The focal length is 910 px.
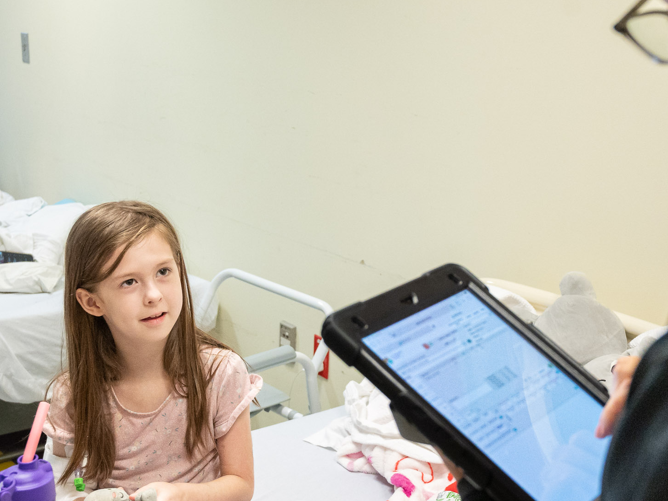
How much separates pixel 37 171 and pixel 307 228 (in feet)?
6.46

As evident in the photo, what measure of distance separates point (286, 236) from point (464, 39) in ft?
3.17

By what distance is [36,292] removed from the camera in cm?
331

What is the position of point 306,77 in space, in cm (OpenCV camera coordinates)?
(-8, -54, 289)

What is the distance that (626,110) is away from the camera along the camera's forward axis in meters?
2.05

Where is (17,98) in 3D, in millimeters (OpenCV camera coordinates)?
(-1504, -723, 4444)

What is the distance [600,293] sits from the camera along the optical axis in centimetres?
216

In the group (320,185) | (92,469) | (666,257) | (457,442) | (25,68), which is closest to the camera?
(457,442)

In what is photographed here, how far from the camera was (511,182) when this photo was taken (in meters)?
2.33

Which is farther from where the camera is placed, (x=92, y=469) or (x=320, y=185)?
(x=320, y=185)

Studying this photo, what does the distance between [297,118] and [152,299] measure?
4.91 ft

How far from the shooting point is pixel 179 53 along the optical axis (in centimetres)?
340

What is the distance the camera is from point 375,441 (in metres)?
2.06

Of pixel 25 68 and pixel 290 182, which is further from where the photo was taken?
pixel 25 68

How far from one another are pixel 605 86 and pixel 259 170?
1356 mm

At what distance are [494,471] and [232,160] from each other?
2585 millimetres

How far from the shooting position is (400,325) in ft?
2.89

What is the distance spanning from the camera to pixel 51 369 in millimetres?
3051

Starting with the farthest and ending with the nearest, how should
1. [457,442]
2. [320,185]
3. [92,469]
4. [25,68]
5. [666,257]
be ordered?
[25,68]
[320,185]
[666,257]
[92,469]
[457,442]

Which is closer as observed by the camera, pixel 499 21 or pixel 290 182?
pixel 499 21

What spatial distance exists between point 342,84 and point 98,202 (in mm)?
1649

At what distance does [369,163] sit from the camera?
272cm

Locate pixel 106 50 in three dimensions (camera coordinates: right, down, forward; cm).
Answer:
(-92, -81, 378)
